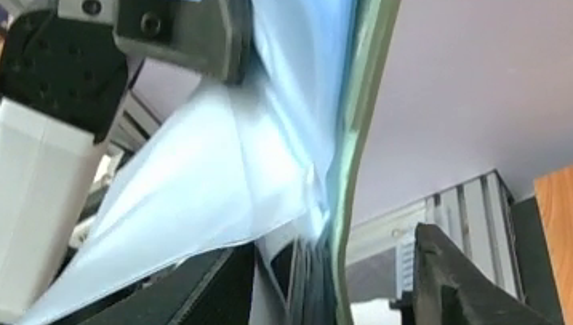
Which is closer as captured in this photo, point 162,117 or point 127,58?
point 127,58

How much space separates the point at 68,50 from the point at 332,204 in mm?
237

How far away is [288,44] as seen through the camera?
13.0 cm

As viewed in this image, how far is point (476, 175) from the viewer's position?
777 mm

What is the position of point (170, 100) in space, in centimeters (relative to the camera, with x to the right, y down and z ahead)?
(-12.1, -6.7, 75.4)

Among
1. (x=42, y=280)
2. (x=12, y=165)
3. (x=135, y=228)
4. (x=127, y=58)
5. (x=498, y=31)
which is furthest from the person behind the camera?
(x=498, y=31)

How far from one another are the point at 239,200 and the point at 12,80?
22.7 cm

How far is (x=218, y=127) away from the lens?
0.547ft

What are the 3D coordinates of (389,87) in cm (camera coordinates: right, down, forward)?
(11.1, -8.0, 72.2)

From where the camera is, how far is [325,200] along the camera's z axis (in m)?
0.12

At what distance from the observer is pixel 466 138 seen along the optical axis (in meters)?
0.75

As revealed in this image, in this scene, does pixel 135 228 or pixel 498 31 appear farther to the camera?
pixel 498 31

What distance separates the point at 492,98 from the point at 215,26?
594 mm

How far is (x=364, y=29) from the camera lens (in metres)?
0.11

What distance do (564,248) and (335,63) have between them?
0.59m

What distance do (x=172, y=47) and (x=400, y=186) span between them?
632mm

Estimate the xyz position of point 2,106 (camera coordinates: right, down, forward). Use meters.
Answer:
(-0.133, -0.027, 0.342)

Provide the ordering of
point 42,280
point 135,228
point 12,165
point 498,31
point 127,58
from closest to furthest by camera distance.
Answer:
point 135,228, point 127,58, point 12,165, point 42,280, point 498,31

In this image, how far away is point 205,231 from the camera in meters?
0.15

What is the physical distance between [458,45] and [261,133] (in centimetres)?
56.6

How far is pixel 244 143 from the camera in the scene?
155mm

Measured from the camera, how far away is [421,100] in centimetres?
72.5
